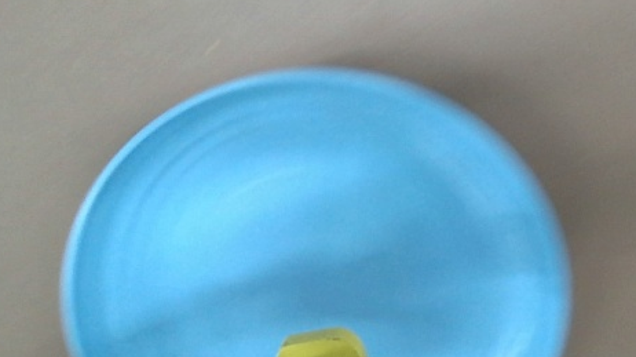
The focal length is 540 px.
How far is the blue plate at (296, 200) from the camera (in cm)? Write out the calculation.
Real span ~ 19.1 cm
Edges: (65, 265), (565, 253)
Span in pixels = sqrt((565 - 65)**2 + (265 - 253)**2) = 500 px
Distance = focal length * real span / span in pixels = 540 * 19.1 / 500 = 20.6 cm
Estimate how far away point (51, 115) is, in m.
0.209
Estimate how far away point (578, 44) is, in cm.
20.6
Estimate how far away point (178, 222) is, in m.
0.216
